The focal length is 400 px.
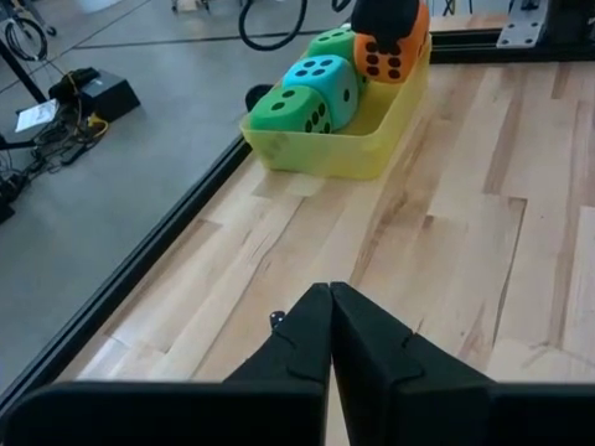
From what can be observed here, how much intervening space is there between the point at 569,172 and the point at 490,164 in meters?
0.074

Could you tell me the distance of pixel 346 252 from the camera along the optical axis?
0.408m

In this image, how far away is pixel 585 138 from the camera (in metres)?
0.434

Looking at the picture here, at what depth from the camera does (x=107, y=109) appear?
293.3cm

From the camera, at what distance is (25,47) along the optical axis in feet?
11.677

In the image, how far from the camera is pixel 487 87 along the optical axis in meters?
0.548

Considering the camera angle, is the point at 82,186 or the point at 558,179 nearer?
the point at 558,179

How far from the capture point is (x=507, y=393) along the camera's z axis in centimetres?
3.5

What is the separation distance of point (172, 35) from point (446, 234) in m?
4.508

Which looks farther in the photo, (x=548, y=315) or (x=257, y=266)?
(x=257, y=266)

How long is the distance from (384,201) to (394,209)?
1.8 centimetres

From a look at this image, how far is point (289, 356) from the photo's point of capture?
2.57 inches

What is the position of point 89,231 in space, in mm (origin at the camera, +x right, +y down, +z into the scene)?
(-1092, 43, 2091)

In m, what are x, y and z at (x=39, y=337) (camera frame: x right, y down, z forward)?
(-1.084, 0.481, 1.653)

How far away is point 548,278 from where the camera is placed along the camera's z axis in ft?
1.087

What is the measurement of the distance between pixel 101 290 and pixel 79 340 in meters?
0.055
